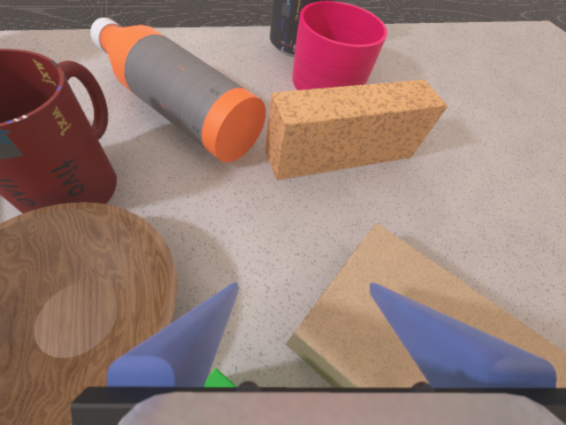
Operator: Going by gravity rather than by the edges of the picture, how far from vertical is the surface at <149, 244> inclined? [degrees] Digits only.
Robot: 40
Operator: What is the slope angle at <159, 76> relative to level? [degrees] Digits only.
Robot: 43
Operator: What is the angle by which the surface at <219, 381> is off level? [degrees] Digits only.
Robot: 1
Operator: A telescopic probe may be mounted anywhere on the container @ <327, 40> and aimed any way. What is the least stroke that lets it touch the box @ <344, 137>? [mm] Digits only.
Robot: 49
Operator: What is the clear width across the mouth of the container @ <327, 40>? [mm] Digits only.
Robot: 84
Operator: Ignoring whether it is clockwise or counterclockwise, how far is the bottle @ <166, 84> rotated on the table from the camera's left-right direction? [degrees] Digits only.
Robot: 40
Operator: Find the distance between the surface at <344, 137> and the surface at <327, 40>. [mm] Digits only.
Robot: 104
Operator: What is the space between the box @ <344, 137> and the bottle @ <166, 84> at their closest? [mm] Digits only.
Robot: 10
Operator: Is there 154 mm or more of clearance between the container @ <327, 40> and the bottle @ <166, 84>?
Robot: nope
